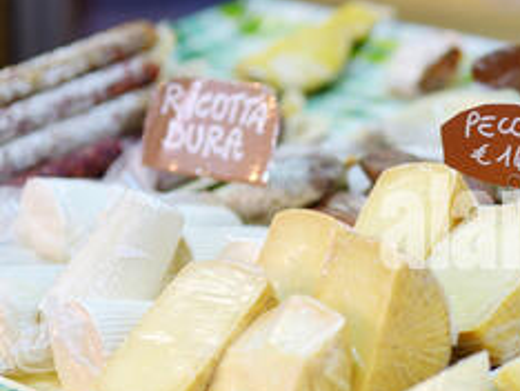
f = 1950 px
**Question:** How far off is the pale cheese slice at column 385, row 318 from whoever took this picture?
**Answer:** 1.257 metres

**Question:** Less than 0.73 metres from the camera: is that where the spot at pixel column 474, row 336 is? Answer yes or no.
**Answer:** no

